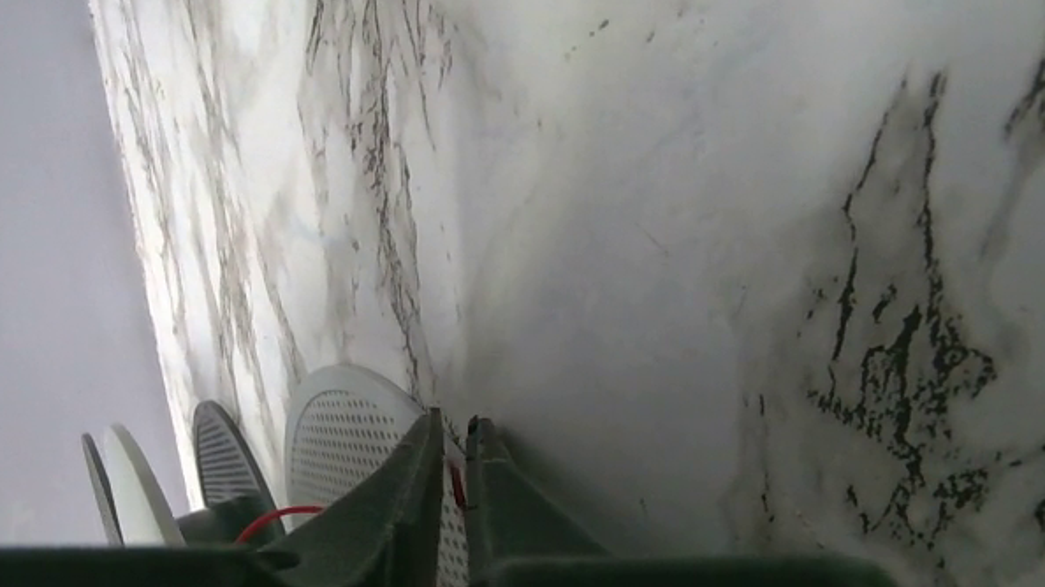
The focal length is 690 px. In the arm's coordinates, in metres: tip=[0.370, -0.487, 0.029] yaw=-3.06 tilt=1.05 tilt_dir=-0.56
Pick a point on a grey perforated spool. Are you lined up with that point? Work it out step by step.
Grey perforated spool: pixel (350, 413)
Going straight down, the gripper lands at: (484, 420)
Error right in the image ≈ -0.072 m
Error up in the image ≈ -0.025 m
Image right, in the arm's axes = (cos(yaw), sin(yaw)) = (cos(-3.06), sin(-3.06)) = (-0.997, -0.082)
Image up, in the arm's axes = (-sin(yaw), cos(yaw)) = (0.082, -0.997)
Move = error right · image right + error up · image up = -0.072 · (-0.997, -0.082) + (-0.025) · (0.082, -0.997) = (0.070, 0.031) m
New position = tip + move = (0.370, -0.487) + (0.070, 0.031) = (0.440, -0.456) m
Distance to move = √(0.070² + 0.031²) = 0.077 m
Lined up (within 0.02 m)? 0.077 ≥ 0.02, so no
